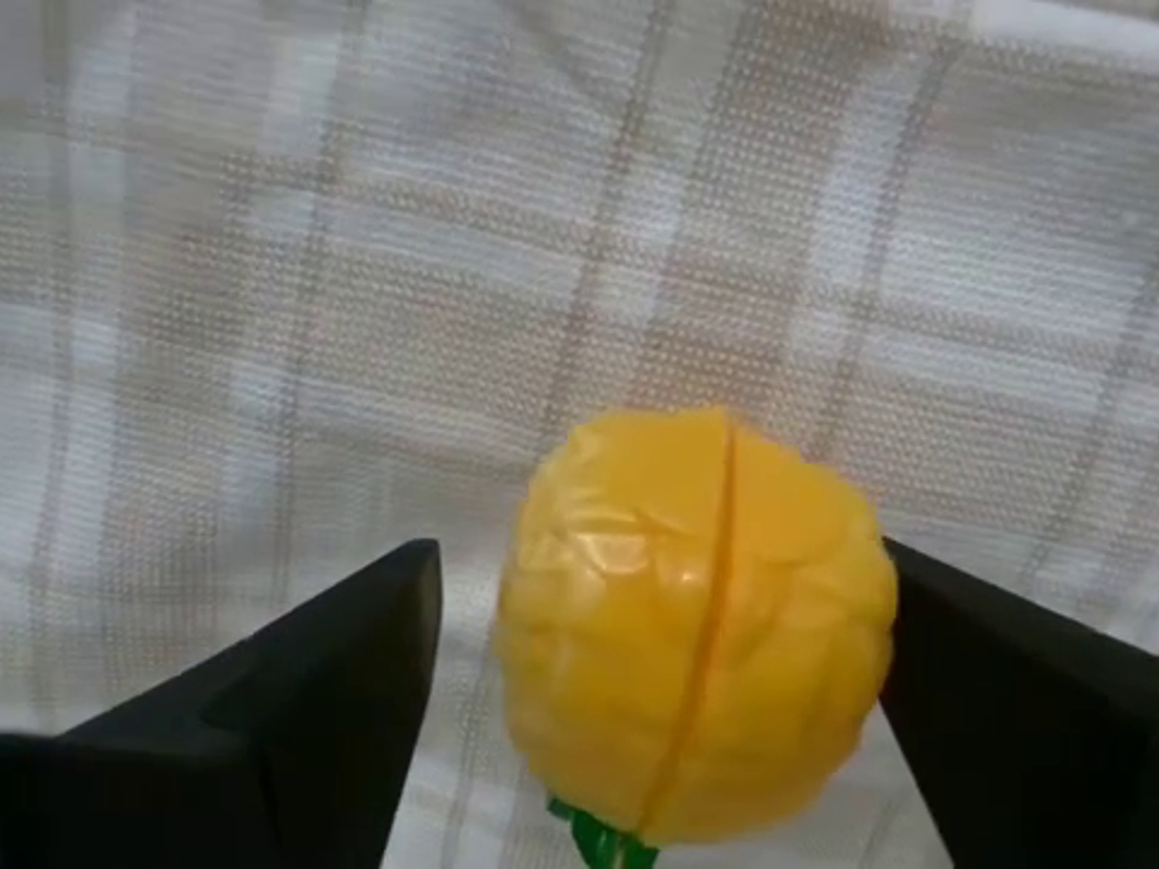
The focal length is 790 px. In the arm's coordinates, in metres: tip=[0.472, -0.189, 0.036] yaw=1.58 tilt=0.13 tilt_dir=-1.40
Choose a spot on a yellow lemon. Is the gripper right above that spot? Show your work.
Yellow lemon: at (694, 614)
Spot straight below the gripper: (659, 569)
Error right in the image ≈ 0.004 m
Error up in the image ≈ 0.011 m, after correcting for the viewing angle (in raw pixels, the point is below the landing spot)
Image right, in the arm's axes = (cos(yaw), sin(yaw)) = (cos(1.58), sin(1.58)) = (-0.009, 1.000)
Image up, in the arm's axes = (-sin(yaw), cos(yaw)) = (-1.000, -0.009)
Move = error right · image right + error up · image up = 0.004 · (-0.009, 1.000) + 0.011 · (-1.000, -0.009) = (-0.011, 0.004) m
Target = tip + move = (0.472, -0.189) + (-0.011, 0.004) = (0.461, -0.185) m
Length of the move = √((-0.011)² + 0.004²) = 0.012 m
Lined up (within 0.02 m)? 0.012 < 0.02, so yes
